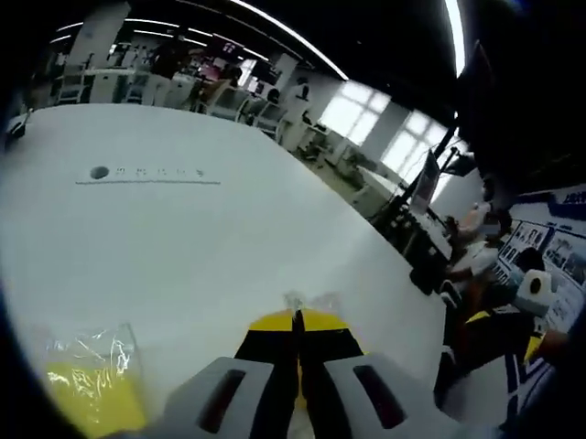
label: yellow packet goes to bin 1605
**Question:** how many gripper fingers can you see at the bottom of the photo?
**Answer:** two fingers

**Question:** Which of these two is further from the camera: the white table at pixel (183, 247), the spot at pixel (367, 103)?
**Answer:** spot at pixel (367, 103)

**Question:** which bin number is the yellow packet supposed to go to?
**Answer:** it's supposed to go to bin 1605.

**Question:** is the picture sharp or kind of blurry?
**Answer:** it's kind of blurry, especially toward the edges.

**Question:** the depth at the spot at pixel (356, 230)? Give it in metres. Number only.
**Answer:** 0.51

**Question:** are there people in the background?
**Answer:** yes, there are

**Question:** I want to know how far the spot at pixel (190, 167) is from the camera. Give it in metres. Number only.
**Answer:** 0.35

